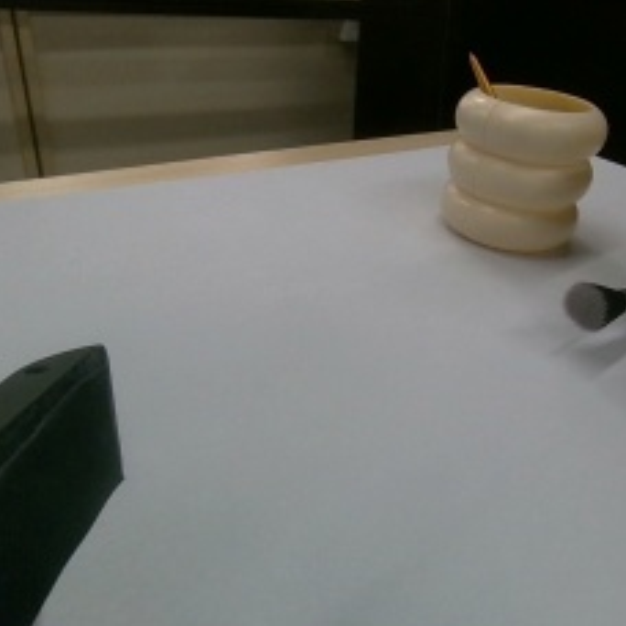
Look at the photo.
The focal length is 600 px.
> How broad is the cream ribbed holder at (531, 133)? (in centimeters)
For the cream ribbed holder at (531, 133), the width is 9.7cm.
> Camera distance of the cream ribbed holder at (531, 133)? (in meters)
Seen from the camera, the cream ribbed holder at (531, 133) lies at a depth of 0.375m.
